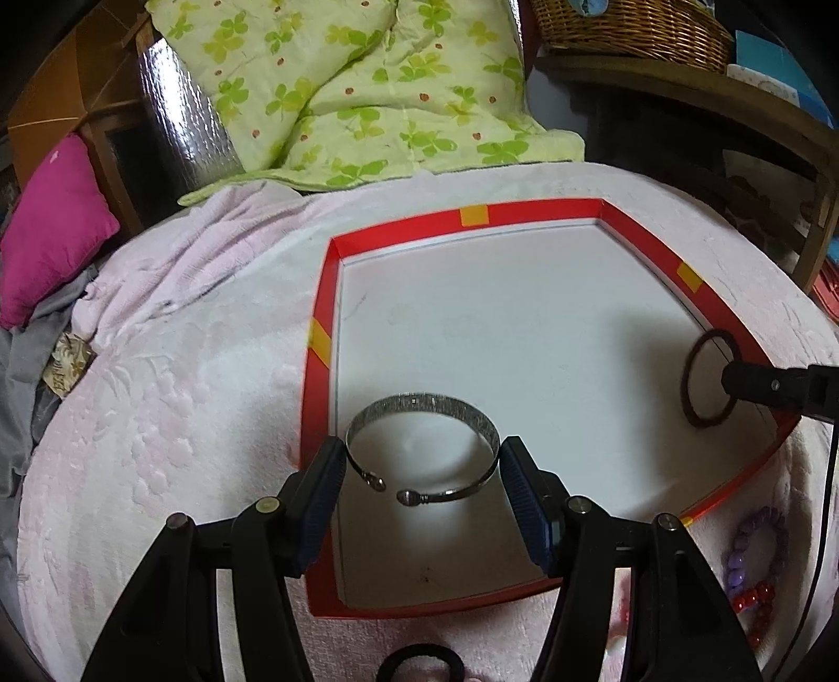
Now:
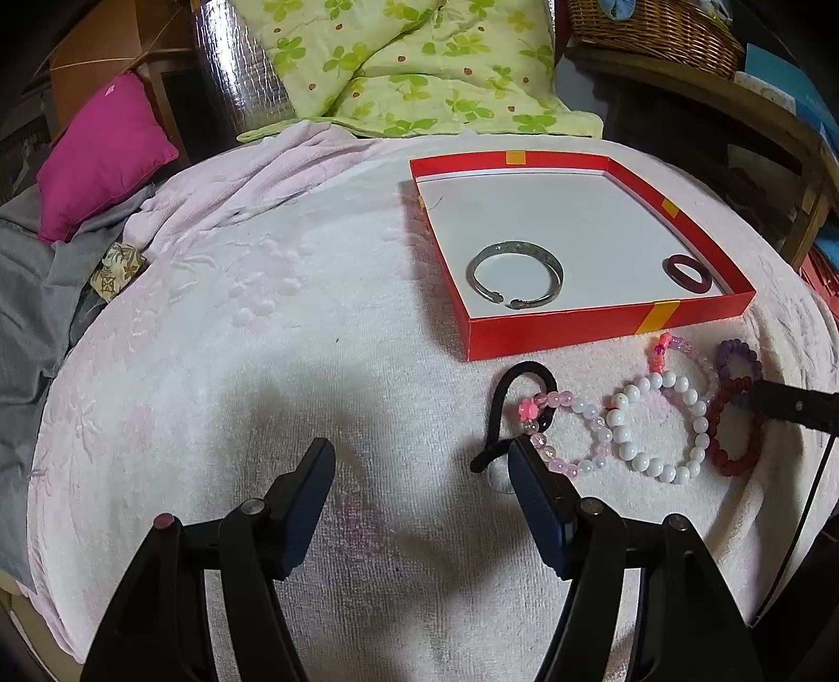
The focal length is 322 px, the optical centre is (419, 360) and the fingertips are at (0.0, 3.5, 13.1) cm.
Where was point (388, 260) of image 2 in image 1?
[277, 424]
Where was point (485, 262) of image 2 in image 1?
[378, 423]
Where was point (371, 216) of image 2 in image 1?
[268, 342]
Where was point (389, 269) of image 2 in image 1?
[276, 441]
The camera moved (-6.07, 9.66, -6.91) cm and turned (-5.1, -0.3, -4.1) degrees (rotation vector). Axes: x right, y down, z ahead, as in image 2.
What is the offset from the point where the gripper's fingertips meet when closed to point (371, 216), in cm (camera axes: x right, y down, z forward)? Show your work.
In image 1: (268, 342)
Lens distortion: small
With the camera's turn undone = (268, 342) rotated by (5.1, 0.3, 4.1) degrees = (271, 302)
Parallax in x = 271 - 371 = -100 px
Pixels from centre = 271 - 419 = -148 px
Depth = (focal length * move right - pixels from centre * move ahead) / parallax = (322 * (-6.07) - (-148) * (-6.91)) / (-100) = (-1954.54 - 1022.68) / (-100) = -2977.22 / (-100) = 29.8 cm
Right of the camera ~ -4.8 cm
Down from the camera ~ -14.4 cm
Offset = (right, down, depth) - fingertips = (-4.8, -14.4, 29.8) - (0.0, 3.5, 13.1) = (-4.8, -17.9, 16.7) cm
Between the fingers? no
